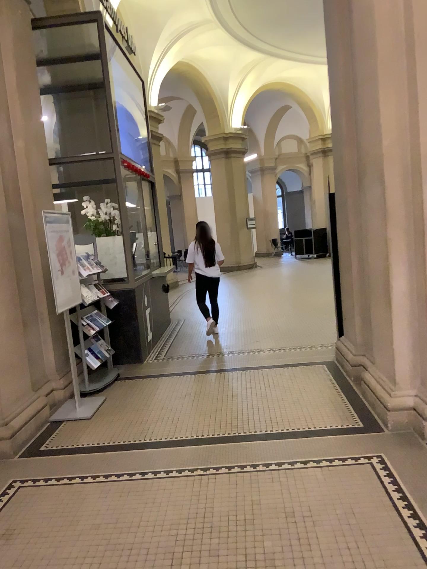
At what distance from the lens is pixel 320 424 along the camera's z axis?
3.52m

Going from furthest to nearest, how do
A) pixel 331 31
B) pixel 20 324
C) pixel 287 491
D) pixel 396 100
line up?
pixel 331 31 > pixel 20 324 > pixel 396 100 > pixel 287 491

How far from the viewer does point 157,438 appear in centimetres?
357

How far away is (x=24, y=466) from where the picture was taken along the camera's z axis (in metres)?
3.27

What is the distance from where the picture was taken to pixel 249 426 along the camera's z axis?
11.8ft

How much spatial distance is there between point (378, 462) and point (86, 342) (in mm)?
2922

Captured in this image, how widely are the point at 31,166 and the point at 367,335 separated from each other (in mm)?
3419

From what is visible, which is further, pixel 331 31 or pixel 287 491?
pixel 331 31

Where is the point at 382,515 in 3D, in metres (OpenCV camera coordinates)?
(0.86, 1.19, 2.41)

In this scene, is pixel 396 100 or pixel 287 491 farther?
pixel 396 100

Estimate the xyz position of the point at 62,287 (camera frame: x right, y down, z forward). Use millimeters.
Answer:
(-1331, 34, 4137)

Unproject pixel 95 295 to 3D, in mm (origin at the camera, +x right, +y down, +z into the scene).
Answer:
(-1216, 131, 4844)

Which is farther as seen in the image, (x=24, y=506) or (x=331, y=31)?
(x=331, y=31)

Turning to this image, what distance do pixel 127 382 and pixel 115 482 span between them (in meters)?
1.98

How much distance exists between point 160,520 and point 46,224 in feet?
8.64

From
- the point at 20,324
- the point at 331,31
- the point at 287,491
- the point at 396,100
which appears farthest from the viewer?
the point at 331,31

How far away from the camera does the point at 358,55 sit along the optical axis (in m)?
3.50

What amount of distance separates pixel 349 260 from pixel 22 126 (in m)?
3.30

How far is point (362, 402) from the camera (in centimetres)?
389

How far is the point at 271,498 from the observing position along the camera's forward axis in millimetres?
2646

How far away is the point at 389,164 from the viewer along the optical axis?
10.7 feet

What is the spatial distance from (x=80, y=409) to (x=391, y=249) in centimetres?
297

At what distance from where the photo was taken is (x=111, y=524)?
8.33 ft
